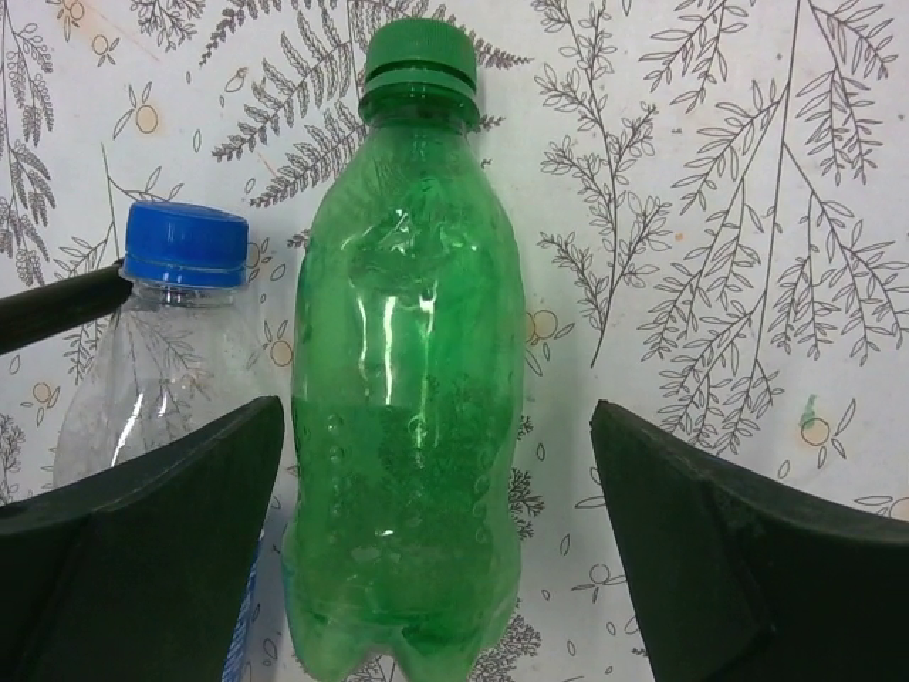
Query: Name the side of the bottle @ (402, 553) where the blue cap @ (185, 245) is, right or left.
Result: left
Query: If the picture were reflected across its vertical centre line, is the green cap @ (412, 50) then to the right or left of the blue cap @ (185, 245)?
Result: left
